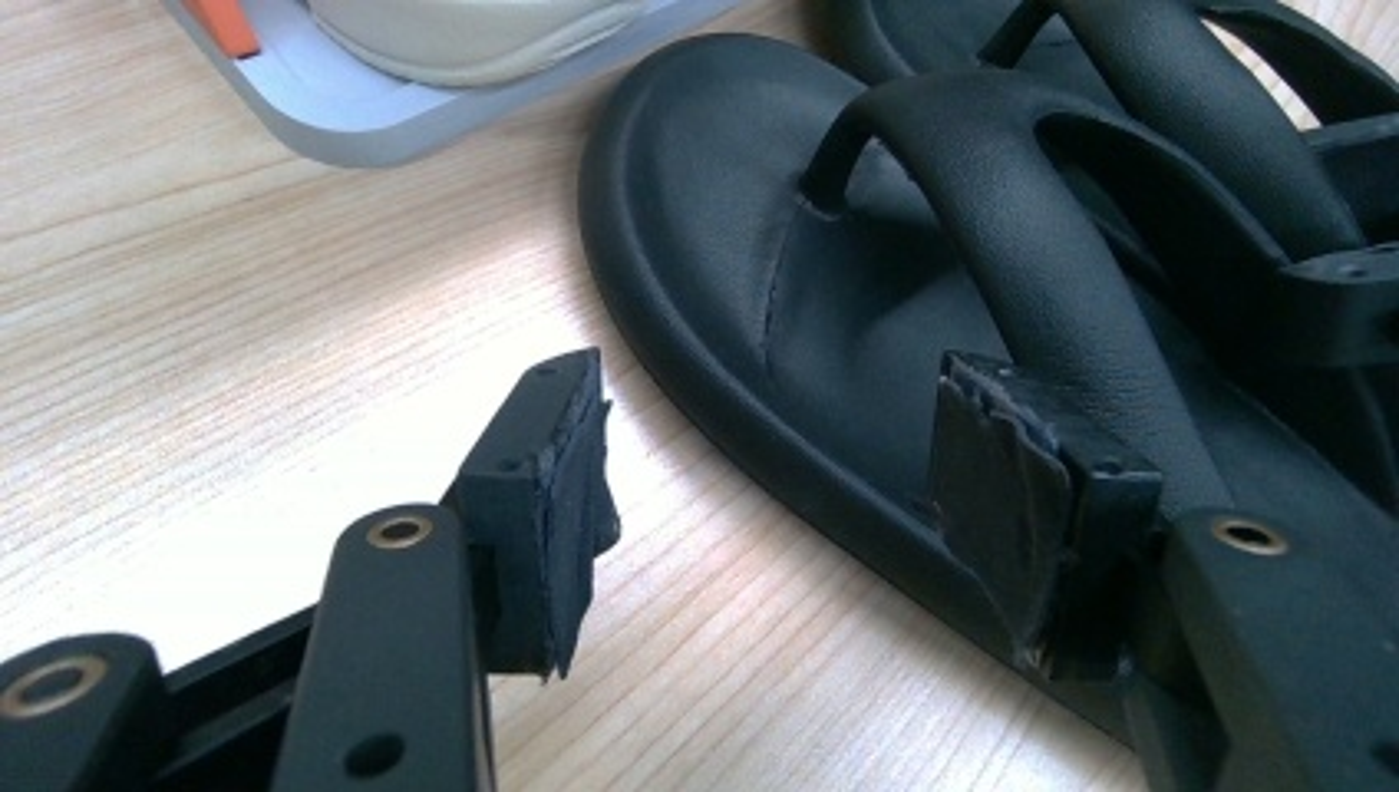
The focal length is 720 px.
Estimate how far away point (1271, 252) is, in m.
0.157
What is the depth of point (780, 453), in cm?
15.1
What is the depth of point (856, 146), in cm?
16.6
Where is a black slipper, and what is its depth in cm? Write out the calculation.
Pixel: (793, 288)
Opposite edges: (859, 554), (1159, 139)
Size in the image = √((1159 - 859)² + (554 - 139)²) = 512 px
Actual size ≈ 11.3 cm
Depth = focal length · actual size / size in the image = 720 · 11.3 / 512 = 15.9 cm
